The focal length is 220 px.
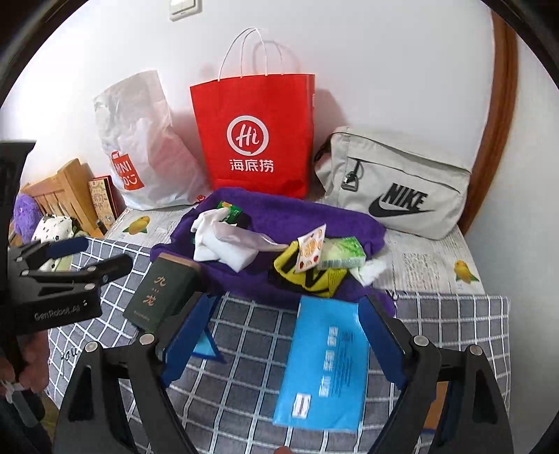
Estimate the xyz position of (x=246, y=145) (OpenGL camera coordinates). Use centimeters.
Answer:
(-7.4, 18.0, -39.1)

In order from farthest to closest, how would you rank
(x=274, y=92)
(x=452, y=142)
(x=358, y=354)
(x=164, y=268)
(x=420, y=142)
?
(x=452, y=142), (x=420, y=142), (x=274, y=92), (x=164, y=268), (x=358, y=354)

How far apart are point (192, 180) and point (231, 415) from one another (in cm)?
46.4

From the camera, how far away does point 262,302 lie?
301 mm

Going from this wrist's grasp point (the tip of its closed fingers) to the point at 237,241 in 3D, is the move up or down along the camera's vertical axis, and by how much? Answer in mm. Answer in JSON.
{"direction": "up", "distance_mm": 31}

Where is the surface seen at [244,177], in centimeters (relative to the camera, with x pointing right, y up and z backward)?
(-8.5, 13.0, -44.6)

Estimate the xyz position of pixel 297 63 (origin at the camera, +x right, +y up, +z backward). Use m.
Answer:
(0.030, 0.383, -0.359)

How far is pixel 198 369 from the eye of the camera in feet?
0.756

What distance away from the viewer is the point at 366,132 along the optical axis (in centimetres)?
35.4

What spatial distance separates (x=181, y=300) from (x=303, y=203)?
0.933 ft

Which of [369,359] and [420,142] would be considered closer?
[369,359]

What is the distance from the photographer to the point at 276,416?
0.155 m

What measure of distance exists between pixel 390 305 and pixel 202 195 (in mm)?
460

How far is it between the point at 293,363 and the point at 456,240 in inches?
18.09

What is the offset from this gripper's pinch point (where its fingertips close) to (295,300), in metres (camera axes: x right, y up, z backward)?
(0.014, -0.047, -0.147)

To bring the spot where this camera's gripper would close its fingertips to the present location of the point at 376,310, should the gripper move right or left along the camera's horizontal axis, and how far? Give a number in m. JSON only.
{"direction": "right", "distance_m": 0.043}

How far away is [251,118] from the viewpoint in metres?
0.348

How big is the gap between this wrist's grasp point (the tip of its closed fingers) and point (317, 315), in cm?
12.2

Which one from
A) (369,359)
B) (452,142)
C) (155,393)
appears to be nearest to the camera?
(155,393)

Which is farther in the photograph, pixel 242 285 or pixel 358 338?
pixel 242 285

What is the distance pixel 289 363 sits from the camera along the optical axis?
19.7 cm

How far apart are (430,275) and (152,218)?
616mm

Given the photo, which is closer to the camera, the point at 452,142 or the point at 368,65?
the point at 368,65

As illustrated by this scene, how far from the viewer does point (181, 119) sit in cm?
47.4

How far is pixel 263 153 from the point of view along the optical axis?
0.398 m

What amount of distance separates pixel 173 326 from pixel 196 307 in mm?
19

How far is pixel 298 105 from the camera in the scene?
0.321 metres
